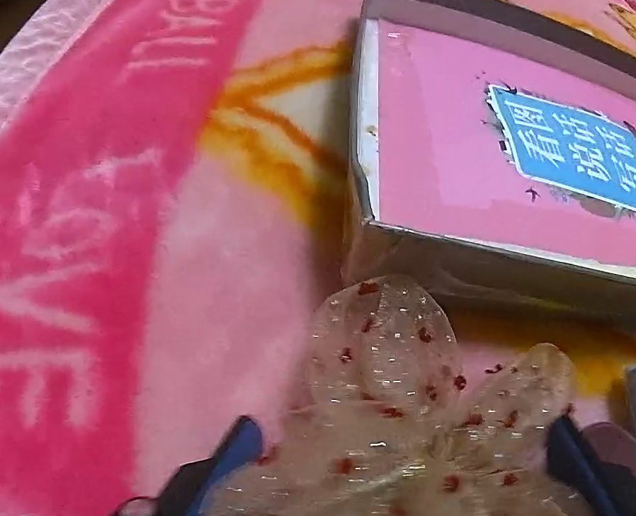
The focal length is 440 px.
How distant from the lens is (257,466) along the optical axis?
91mm

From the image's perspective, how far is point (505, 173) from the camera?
187 mm

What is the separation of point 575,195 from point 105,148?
0.223m

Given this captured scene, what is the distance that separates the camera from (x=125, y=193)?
164mm

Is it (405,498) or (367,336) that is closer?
(405,498)

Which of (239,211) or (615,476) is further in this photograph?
(239,211)

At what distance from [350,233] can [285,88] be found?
0.115 m

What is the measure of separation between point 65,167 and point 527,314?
7.93 inches

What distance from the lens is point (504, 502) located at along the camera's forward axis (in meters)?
0.079

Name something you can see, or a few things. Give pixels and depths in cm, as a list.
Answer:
- shallow grey box (578, 281): 11.8 cm

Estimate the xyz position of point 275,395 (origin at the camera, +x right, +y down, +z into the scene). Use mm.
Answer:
(-13, 40, 124)

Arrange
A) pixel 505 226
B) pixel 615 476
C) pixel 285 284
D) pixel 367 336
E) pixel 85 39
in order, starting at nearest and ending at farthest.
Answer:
pixel 615 476
pixel 367 336
pixel 285 284
pixel 505 226
pixel 85 39

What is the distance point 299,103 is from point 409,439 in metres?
0.162

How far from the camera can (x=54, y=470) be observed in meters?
0.102

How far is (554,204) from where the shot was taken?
0.181 m

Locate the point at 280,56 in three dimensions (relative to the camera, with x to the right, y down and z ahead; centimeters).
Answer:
(-2.4, -11.2, 22.5)

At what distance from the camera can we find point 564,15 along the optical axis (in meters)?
0.356

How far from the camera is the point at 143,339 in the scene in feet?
0.424
